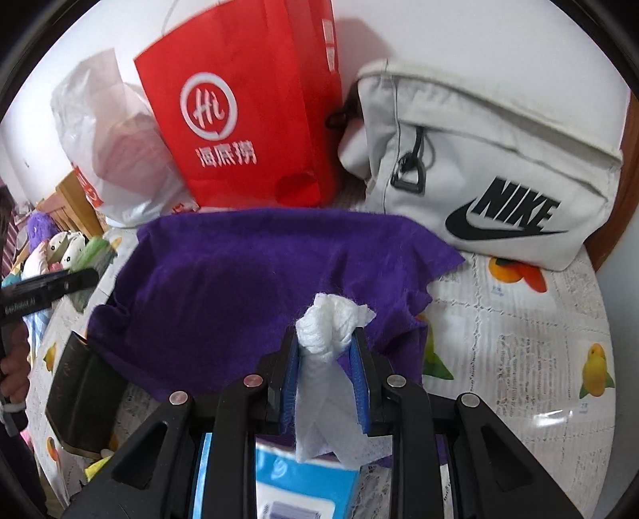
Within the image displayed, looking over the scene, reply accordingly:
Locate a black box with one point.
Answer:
(83,399)

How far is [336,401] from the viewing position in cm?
9.7

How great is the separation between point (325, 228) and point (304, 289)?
0.218ft

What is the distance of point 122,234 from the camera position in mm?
351

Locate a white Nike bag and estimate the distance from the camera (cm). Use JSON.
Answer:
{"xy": [491, 167], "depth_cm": 16.1}

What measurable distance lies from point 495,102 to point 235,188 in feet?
1.016

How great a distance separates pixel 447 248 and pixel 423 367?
11.0cm

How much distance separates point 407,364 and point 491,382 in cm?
9.0

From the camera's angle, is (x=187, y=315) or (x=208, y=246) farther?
(x=208, y=246)

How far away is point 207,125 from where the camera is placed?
225 mm

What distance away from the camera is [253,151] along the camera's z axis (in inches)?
9.46

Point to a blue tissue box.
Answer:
[307, 491]

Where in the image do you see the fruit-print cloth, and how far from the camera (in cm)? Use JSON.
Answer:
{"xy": [519, 359], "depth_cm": 16.0}

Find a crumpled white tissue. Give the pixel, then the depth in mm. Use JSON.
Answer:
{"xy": [329, 323], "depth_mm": 116}

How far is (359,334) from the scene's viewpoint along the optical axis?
0.110 metres

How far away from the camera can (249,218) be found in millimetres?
264

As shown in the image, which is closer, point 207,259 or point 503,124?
point 503,124

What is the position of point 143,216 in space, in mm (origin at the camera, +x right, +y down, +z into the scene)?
(-297, -90, 316)

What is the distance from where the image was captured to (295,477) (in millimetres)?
90

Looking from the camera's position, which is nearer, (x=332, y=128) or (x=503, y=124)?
(x=503, y=124)

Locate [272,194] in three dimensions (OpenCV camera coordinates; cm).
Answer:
(-6.3, -9.3, 28.4)

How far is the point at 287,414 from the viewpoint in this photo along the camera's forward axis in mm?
68
